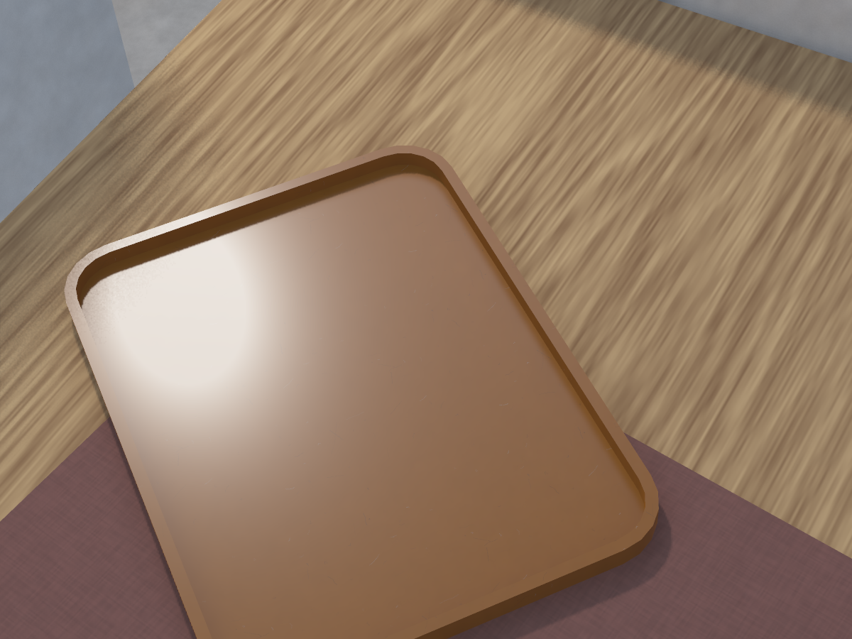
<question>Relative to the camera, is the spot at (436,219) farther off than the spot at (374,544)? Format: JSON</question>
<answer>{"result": true}</answer>
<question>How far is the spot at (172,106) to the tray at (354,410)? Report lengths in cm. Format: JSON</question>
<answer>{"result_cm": 24}</answer>
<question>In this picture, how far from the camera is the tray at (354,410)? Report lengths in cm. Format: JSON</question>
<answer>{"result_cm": 75}</answer>
